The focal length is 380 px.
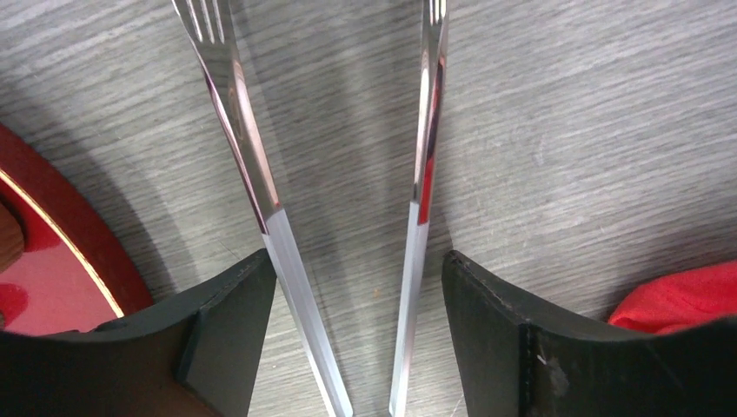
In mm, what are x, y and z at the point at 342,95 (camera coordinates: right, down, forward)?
(-7, -40, 129)

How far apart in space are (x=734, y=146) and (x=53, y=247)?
25.9 cm

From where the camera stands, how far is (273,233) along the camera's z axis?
0.451 feet

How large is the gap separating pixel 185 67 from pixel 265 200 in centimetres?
5.2

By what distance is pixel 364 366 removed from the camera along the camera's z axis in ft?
0.556

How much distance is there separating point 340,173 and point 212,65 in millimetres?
55

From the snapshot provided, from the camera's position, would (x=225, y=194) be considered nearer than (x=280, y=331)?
Yes

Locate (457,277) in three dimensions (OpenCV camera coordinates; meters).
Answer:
(0.031, 0.022, 0.126)

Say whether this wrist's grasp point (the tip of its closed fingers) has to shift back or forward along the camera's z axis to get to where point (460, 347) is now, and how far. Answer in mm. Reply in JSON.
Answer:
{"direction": "back", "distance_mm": 25}

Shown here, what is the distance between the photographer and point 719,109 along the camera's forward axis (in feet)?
0.422

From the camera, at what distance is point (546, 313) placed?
0.084 metres

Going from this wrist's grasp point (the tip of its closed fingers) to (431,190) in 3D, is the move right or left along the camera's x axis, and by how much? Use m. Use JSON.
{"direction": "right", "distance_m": 0.028}

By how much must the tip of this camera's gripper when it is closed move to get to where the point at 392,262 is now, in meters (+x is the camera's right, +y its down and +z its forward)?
(0.014, 0.002, 0.002)

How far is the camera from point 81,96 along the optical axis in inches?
5.16

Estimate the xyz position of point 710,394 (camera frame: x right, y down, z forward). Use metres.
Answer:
(0.036, 0.019, 0.039)

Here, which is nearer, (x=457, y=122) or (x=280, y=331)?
(x=457, y=122)

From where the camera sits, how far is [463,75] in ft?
0.415

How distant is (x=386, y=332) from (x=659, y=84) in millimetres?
137

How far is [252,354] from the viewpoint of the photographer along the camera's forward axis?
122mm

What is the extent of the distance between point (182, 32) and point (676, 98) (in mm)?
169

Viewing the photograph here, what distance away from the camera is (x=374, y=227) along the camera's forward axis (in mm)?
146

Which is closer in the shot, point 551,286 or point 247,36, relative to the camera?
point 247,36

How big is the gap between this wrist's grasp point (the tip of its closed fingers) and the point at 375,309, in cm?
2.6

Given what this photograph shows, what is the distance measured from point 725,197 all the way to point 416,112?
12.1 cm

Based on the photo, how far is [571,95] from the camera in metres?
0.128
